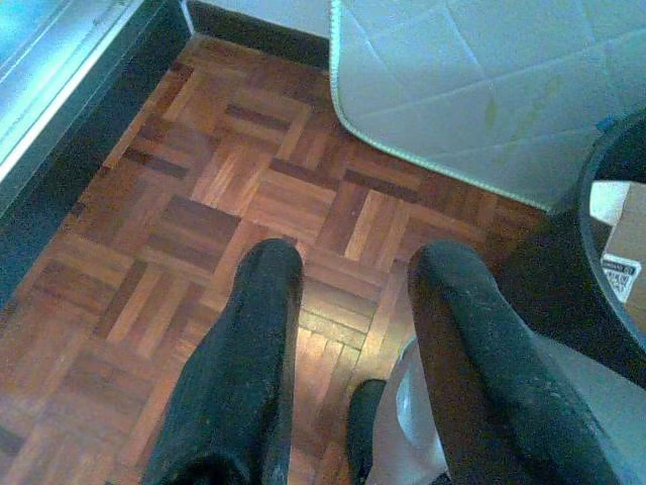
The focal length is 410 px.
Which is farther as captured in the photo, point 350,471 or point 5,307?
point 5,307

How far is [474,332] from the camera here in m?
0.066

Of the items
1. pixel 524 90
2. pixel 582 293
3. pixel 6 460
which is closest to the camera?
pixel 582 293

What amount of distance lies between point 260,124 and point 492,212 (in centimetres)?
41.9

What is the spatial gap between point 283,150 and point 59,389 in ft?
1.606

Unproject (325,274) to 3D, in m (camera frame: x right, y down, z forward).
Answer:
(-0.002, 0.051, 0.630)

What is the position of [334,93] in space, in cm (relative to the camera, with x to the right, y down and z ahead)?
(1.1, -22.2, 61.8)

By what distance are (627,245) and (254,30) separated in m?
0.678

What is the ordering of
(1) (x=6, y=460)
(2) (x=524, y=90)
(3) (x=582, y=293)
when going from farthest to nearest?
1. (1) (x=6, y=460)
2. (2) (x=524, y=90)
3. (3) (x=582, y=293)

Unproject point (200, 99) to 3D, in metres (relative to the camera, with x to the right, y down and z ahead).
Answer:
(-0.231, -0.257, 0.745)

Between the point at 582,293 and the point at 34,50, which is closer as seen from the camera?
the point at 582,293

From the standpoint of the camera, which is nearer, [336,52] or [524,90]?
[524,90]

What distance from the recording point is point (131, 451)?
0.537 m

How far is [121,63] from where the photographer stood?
664mm

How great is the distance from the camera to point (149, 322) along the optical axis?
60.0 cm

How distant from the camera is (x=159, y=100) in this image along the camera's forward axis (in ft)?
2.442

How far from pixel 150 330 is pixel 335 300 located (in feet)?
0.899

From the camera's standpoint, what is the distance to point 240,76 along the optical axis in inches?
30.00

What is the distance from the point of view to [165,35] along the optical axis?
0.731 meters

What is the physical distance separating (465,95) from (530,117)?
0.084 m

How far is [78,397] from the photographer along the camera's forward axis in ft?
1.839

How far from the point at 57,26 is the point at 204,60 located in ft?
0.789

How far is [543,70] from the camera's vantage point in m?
0.447
